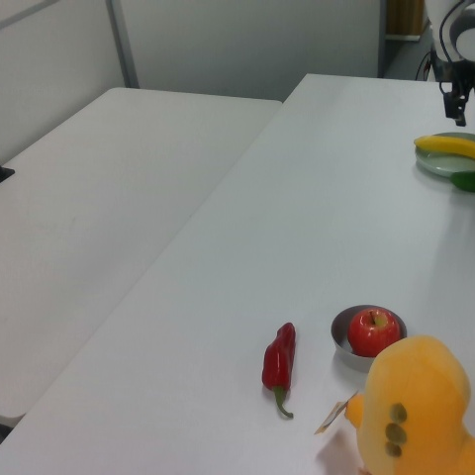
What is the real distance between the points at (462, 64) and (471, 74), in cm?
3.5
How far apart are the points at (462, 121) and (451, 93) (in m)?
0.086
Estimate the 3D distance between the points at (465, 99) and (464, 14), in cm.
25.6
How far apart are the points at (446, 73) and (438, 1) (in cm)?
17.9
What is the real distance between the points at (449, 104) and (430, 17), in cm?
19.4
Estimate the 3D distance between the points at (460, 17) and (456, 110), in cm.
25.1
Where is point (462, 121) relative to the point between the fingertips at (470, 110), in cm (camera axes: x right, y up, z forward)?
-2.8, -3.0, -3.2
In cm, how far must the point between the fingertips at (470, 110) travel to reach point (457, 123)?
5.6
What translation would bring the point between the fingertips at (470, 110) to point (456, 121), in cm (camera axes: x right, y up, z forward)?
-4.1, -3.0, -3.2
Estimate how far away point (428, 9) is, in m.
1.134
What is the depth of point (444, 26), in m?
1.140
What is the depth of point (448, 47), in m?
1.174
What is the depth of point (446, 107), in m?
1.268
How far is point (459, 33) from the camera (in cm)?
104.1
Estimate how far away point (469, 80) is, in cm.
127.0
